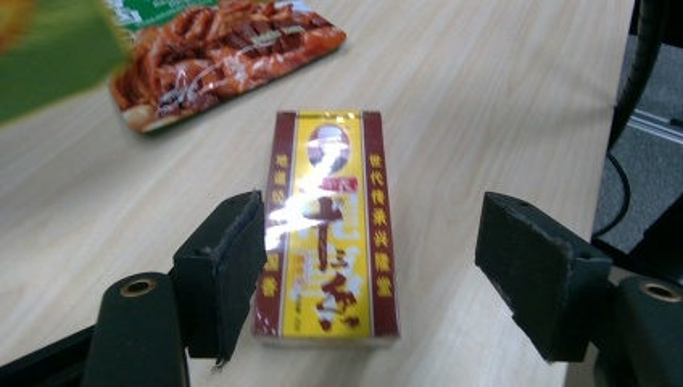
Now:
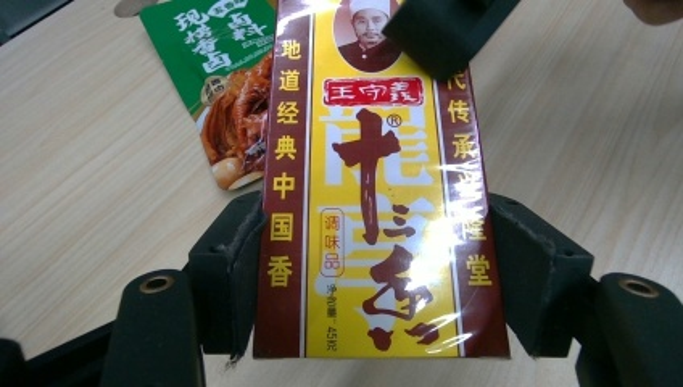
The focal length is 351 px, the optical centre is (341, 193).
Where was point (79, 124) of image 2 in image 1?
out of view
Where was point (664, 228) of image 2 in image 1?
[510, 155]
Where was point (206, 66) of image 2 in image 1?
[114, 20]
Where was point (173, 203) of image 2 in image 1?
[79, 149]
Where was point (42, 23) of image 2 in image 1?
out of view
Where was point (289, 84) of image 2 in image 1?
moved
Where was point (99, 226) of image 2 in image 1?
out of view
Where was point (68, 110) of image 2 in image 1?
out of view
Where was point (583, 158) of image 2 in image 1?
[456, 107]
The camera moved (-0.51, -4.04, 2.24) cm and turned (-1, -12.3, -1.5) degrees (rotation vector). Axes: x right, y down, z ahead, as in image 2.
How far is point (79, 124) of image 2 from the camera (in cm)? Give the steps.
Same point in image 1: out of view, so can't triangulate
Estimated depth ≈ 26.8 cm
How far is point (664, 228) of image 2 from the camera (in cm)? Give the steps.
Same point in image 1: (510, 155)
Lens distortion: small
Without the rotation = (510, 155) rotated by (1, 12.3, 1.5) degrees = (617, 149)
Disparity in y = 149 - 228 = -79 px
Pixels from centre = 149 - 193 = -44 px
Depth = (focal length × move down - pixels from centre × move ahead) / disparity = (351 × (-4.04) - (-44) × 2.24) / (-79) = (-1418.04 - (-98.56)) / (-79) = -1319.48 / (-79) = 16.7 cm
